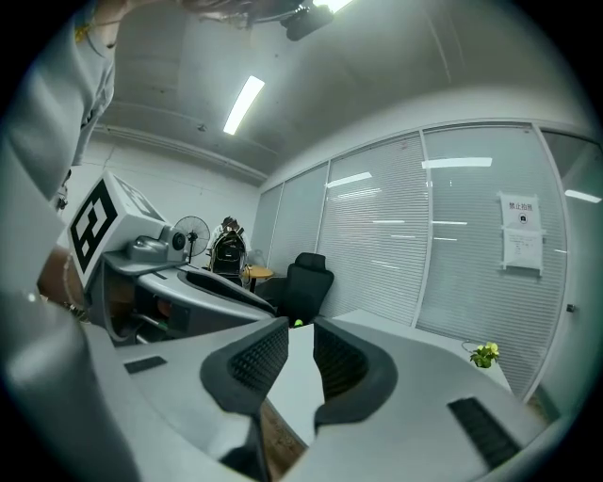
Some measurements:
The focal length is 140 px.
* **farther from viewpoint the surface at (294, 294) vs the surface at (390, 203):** The surface at (294, 294)
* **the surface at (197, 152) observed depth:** 1.89 m
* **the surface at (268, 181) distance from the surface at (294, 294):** 2.42 m
